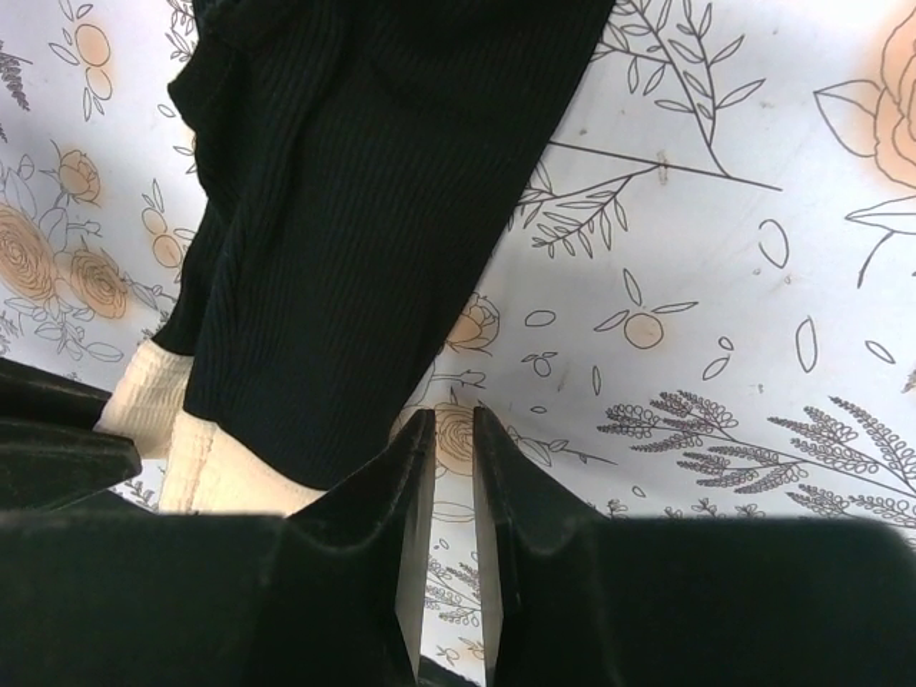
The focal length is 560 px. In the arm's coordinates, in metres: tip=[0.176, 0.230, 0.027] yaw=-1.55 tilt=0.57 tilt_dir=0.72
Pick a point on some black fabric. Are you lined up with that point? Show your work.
Black fabric: pixel (374, 135)
Going straight down, the gripper lands at: (475, 394)
Error right in the image ≈ -0.022 m
Error up in the image ≈ 0.070 m
Image right, in the arm's axes = (cos(yaw), sin(yaw)) = (cos(-1.55), sin(-1.55)) = (0.021, -1.000)
Image up, in the arm's axes = (-sin(yaw), cos(yaw)) = (1.000, 0.021)
Move = error right × image right + error up × image up = -0.022 × (0.021, -1.000) + 0.070 × (1.000, 0.021) = (0.070, 0.023) m
Target = tip + move = (0.176, 0.230) + (0.070, 0.023) = (0.246, 0.253) m
Distance to move = √(0.070² + 0.023²) = 0.074 m
Lined up (within 0.02 m)? 0.074 ≥ 0.02, so no
